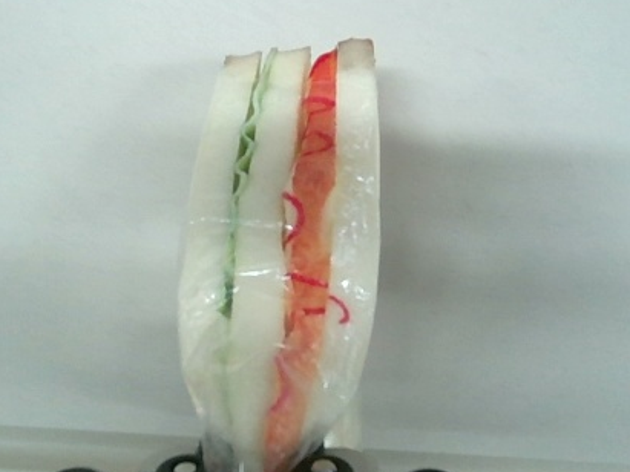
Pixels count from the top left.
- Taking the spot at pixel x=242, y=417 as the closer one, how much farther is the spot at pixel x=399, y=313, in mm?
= 130
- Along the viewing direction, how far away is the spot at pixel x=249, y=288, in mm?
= 130
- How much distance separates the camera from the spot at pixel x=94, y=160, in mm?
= 233
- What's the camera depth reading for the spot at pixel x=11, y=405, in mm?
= 270
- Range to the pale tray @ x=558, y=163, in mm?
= 235
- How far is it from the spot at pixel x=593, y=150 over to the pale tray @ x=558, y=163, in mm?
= 14
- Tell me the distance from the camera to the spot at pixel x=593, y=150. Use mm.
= 233
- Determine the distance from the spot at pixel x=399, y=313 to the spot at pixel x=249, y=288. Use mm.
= 137
